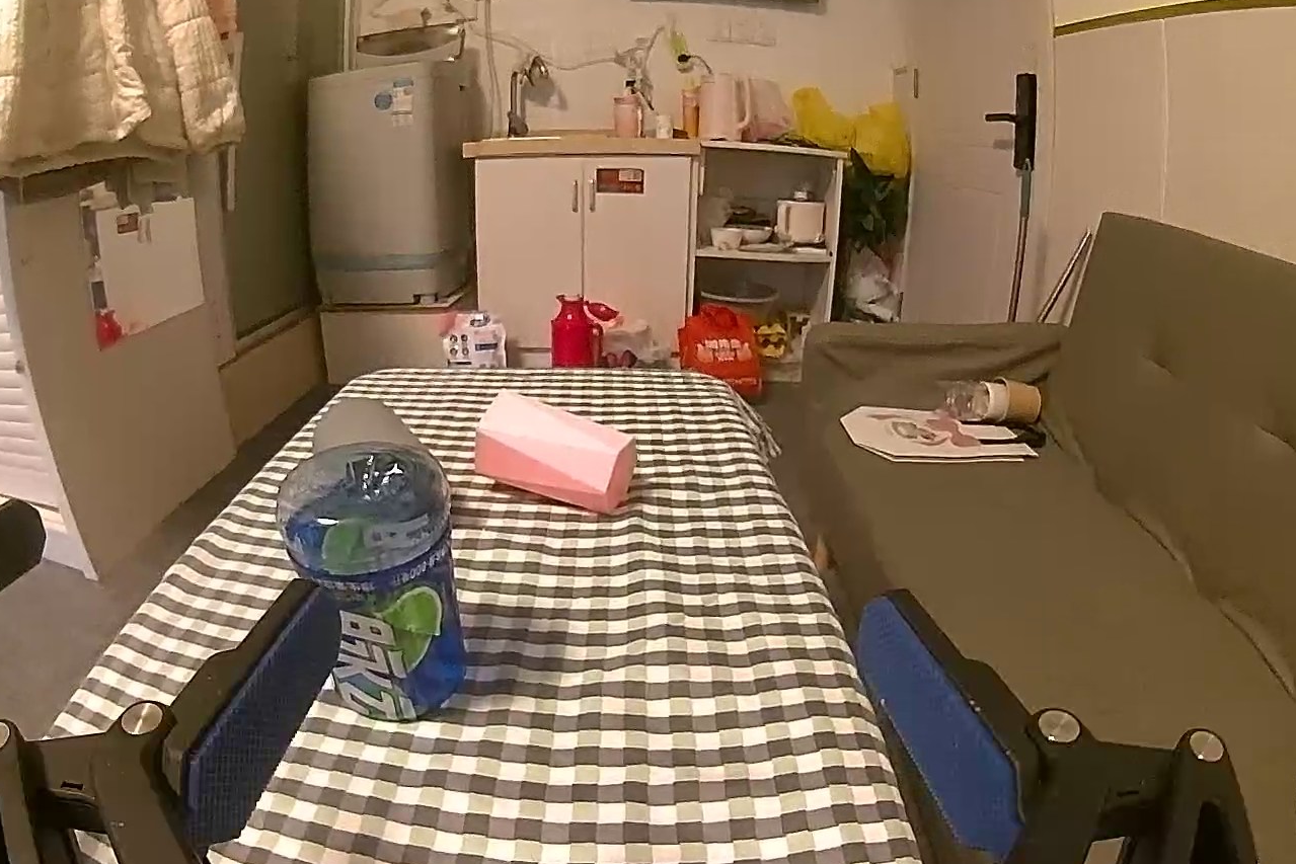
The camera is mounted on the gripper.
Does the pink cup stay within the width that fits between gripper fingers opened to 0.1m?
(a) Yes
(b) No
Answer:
(a) Yes
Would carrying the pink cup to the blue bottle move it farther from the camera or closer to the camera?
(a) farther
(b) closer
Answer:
(b) closer
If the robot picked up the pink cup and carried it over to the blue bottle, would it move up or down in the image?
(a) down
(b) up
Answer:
(a) down
